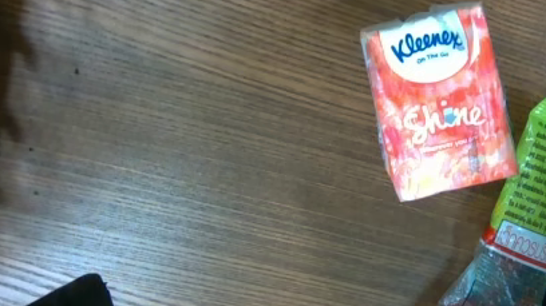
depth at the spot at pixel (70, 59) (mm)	215
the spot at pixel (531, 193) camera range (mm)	189
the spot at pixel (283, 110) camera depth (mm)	210
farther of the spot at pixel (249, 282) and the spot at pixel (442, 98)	spot at pixel (249, 282)
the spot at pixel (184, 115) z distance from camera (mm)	215
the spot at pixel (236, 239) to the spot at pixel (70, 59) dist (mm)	117
